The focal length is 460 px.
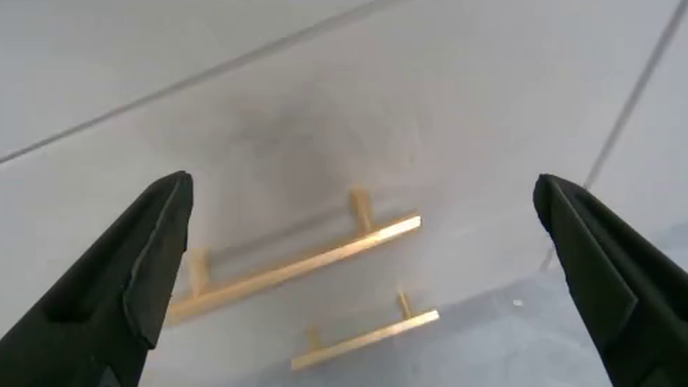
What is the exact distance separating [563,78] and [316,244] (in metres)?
0.189

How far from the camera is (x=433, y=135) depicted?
263 millimetres

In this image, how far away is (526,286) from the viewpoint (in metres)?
0.661

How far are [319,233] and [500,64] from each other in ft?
0.516

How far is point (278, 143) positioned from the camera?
0.223 meters

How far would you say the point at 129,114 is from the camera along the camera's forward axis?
0.176 metres

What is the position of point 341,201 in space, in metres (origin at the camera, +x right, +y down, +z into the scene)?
(-0.002, 0.005, 0.290)

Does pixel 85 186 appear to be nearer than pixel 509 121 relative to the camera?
Yes

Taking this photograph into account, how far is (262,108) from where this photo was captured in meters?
0.201

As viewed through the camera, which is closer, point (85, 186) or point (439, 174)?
point (85, 186)

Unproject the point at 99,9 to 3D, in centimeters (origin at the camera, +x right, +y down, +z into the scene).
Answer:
(-7.7, -5.8, 14.0)

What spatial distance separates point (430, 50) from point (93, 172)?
6.27 inches

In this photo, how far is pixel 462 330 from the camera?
652mm

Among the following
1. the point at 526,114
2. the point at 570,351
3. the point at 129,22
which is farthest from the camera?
the point at 570,351

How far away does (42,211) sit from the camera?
0.204m

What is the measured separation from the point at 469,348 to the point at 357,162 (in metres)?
0.480

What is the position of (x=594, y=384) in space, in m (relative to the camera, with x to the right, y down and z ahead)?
(0.332, 0.254, 0.605)

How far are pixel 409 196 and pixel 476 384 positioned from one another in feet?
1.410

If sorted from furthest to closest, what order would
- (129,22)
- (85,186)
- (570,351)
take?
(570,351) → (85,186) → (129,22)

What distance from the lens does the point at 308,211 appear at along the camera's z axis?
0.286 m

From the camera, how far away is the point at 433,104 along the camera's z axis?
0.786 feet

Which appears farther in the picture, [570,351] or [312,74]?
[570,351]

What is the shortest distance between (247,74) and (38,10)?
72mm
